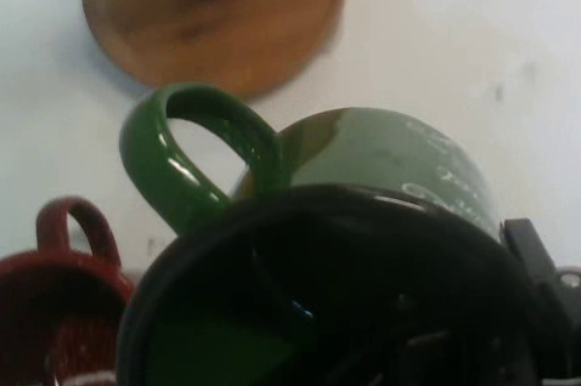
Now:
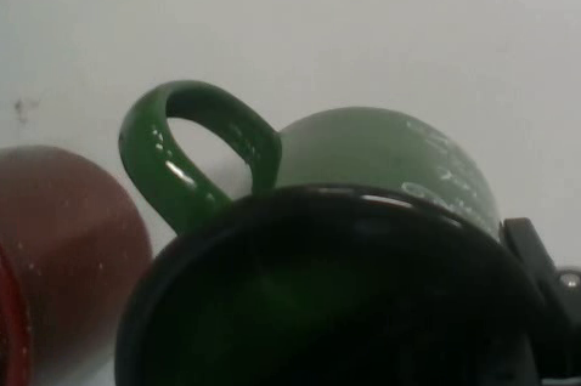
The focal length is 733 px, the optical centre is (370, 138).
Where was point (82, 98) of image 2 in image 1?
hidden
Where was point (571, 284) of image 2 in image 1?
on the gripper
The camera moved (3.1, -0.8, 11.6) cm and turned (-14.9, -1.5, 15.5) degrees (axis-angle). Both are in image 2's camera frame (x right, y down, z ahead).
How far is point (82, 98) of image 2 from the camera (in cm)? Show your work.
Same point in image 1: hidden, so can't triangulate
Depth ≈ 27.5 cm
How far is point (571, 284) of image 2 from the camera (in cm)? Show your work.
Same point in image 1: it moves with the camera, so can't triangulate
Depth ≈ 13.7 cm
